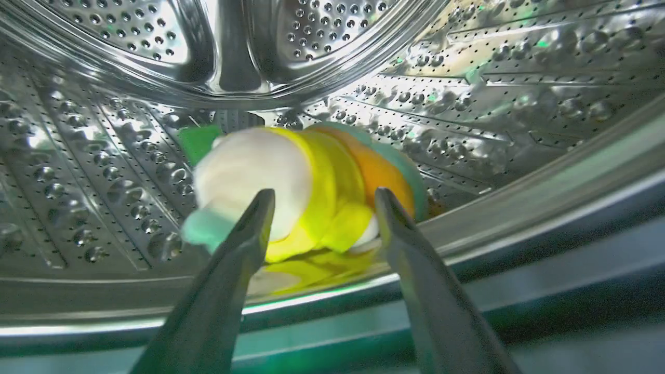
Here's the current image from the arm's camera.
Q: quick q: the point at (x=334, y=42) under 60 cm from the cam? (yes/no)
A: yes
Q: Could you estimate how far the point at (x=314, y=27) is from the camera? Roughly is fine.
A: 33 cm
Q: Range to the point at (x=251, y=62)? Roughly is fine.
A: 34 cm
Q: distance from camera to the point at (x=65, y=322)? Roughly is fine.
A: 10 cm
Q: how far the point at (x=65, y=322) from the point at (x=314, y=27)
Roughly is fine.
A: 36 cm
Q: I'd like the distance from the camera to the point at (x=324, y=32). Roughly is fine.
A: 34 cm
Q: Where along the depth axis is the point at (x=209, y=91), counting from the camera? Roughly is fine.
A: 34 cm
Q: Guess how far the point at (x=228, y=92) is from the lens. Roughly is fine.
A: 35 cm
